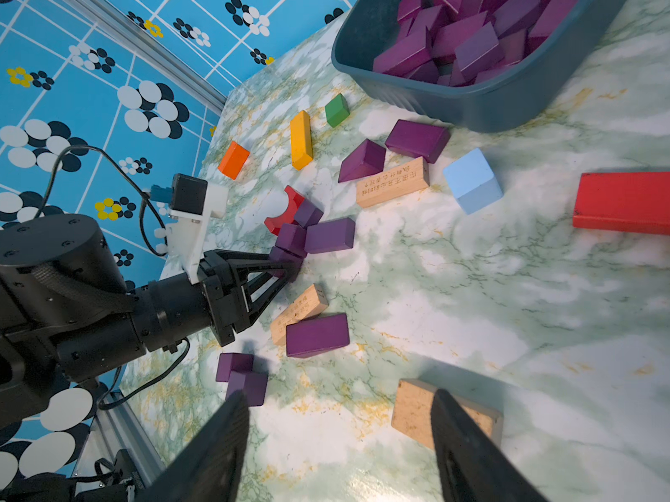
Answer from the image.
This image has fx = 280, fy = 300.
Laterally, the tan block at <410, 409> lies away from the gripper tips by 49 millimeters to the right.
To bring the jaws onto the tan block at <410, 409> vertically in the wrist view, the gripper should travel 81 millimeters down.
Only counting the approach direction, the tan block at <410, 409> is forward of the fingertip plane by 55 millimeters.
